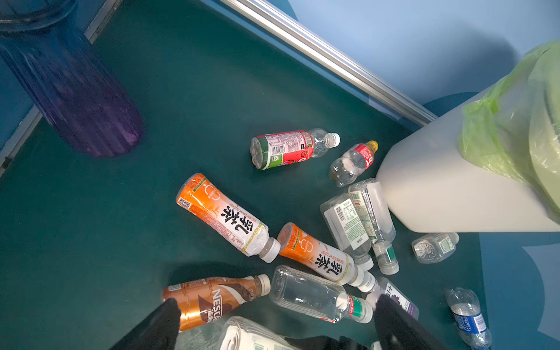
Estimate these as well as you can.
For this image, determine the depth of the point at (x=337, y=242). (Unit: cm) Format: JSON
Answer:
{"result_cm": 42.2}
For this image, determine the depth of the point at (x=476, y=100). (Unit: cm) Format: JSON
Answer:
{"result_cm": 34.4}
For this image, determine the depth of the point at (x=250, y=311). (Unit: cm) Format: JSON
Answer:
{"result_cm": 34.4}
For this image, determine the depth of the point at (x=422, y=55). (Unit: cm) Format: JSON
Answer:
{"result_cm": 43.7}
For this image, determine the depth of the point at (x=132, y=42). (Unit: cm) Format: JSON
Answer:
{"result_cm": 36.5}
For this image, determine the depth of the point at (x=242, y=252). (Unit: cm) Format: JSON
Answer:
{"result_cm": 35.8}
